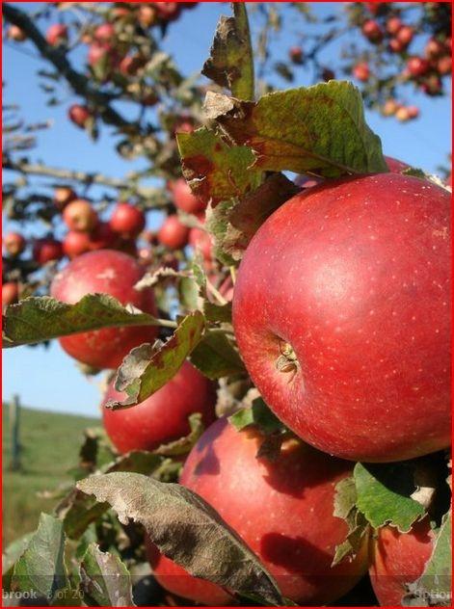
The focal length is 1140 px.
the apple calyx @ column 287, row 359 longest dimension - 0.014 meters
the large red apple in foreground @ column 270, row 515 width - 0.075 meters
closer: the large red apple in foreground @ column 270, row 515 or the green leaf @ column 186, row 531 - the green leaf
